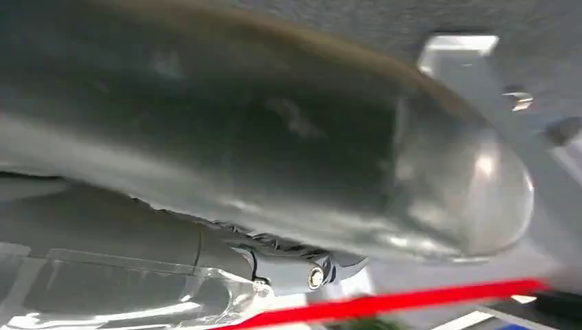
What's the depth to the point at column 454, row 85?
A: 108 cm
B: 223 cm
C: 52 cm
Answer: A
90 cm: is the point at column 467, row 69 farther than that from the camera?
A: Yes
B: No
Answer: A
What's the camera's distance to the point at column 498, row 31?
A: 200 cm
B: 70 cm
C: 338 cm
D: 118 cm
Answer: D
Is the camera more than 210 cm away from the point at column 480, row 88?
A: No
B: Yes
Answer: A
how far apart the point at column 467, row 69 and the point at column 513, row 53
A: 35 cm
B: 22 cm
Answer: A
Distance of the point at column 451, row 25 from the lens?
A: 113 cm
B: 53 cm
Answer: A
